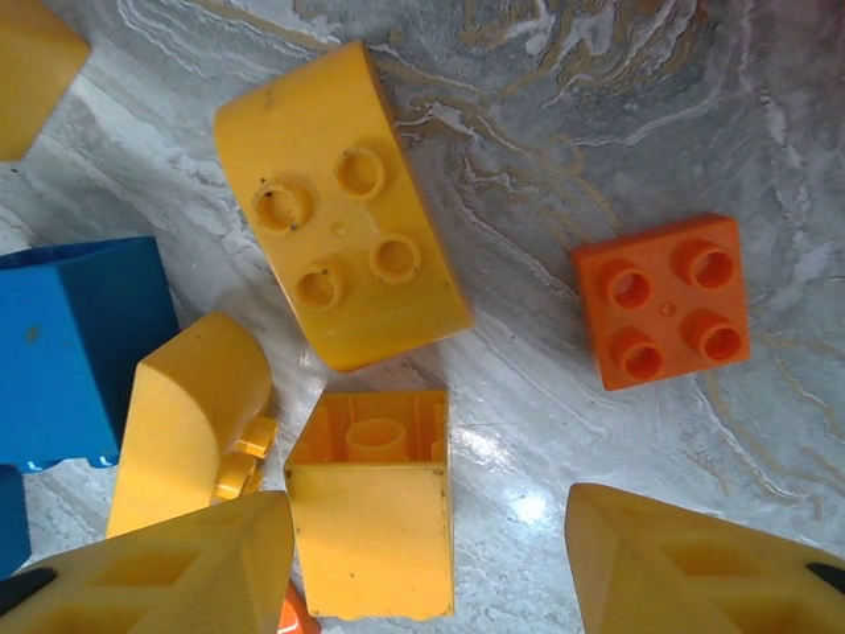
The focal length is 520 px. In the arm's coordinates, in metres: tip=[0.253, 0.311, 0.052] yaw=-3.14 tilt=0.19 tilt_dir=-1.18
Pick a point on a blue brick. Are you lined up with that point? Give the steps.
Blue brick: at (66, 349)
Going straight down, the gripper lands at: (431, 495)
Offset right in the picture ≈ -0.066 m
Offset up in the picture ≈ 0.030 m
Picture right, in the arm's axes = (cos(yaw), sin(yaw)) = (cos(-3.14), sin(-3.14)) = (-1.000, -0.002)
Picture up, in the arm's axes = (-sin(yaw), cos(yaw)) = (0.002, -1.000)
Move = offset right × picture right + offset up × picture up = -0.066 × (-1.000, -0.002) + 0.030 × (0.002, -1.000) = (0.066, -0.030) m
Goal = tip + move = (0.253, 0.311) + (0.066, -0.030) = (0.319, 0.281) m
Distance to move = √(0.066² + (-0.030)²) = 0.072 m
Lined up (within 0.02 m)? 0.072 ≥ 0.02, so no
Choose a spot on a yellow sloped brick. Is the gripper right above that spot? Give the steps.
Yellow sloped brick: at (337, 271)
Going straight down, the gripper lands at: (431, 495)
Offset right in the picture ≈ -0.018 m
Offset up in the picture ≈ 0.042 m
Picture right, in the arm's axes = (cos(yaw), sin(yaw)) = (cos(-3.14), sin(-3.14)) = (-1.000, -0.002)
Picture up, in the arm's axes = (-sin(yaw), cos(yaw)) = (0.002, -1.000)
Move = offset right × picture right + offset up × picture up = -0.018 × (-1.000, -0.002) + 0.042 × (0.002, -1.000) = (0.018, -0.042) m
Goal = tip + move = (0.253, 0.311) + (0.018, -0.042) = (0.271, 0.269) m
Distance to move = √(0.018² + (-0.042)²) = 0.046 m
Lined up (within 0.02 m)? 0.046 ≥ 0.02, so no
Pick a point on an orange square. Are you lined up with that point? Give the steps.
Orange square: at (663, 301)
Going straight down, the gripper lands at: (431, 495)
Offset right in the picture ≈ 0.047 m
Offset up in the picture ≈ 0.033 m
Picture right, in the arm's axes = (cos(yaw), sin(yaw)) = (cos(-3.14), sin(-3.14)) = (-1.000, -0.002)
Picture up, in the arm's axes = (-sin(yaw), cos(yaw)) = (0.002, -1.000)
Move = offset right × picture right + offset up × picture up = 0.047 × (-1.000, -0.002) + 0.033 × (0.002, -1.000) = (-0.047, -0.033) m
Goal = tip + move = (0.253, 0.311) + (-0.047, -0.033) = (0.206, 0.278) m
Distance to move = √((-0.047)² + (-0.033)²) = 0.057 m
Lined up (within 0.02 m)? 0.057 ≥ 0.02, so no
